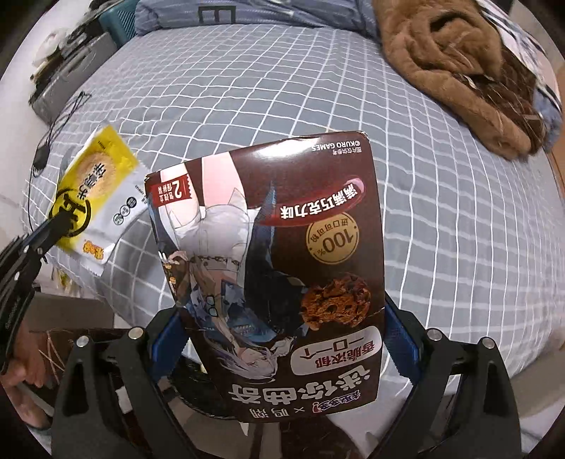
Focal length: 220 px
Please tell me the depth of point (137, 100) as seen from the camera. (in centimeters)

around 32.2 cm

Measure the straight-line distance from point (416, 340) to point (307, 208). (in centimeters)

around 6.4 cm

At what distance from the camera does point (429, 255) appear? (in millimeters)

around 238 mm

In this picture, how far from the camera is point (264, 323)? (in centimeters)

around 8.0 cm

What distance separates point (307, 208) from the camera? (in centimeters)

around 7.5 cm

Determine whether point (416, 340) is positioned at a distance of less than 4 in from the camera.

yes

